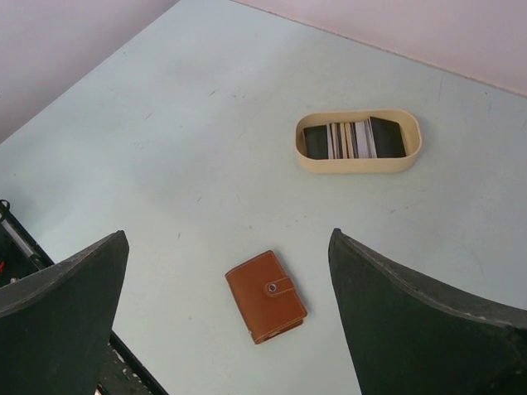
Q: Are the gripper fingertips closer than 60 centimetres to the wallet at (270, 306)? (Y/N)
A: Y
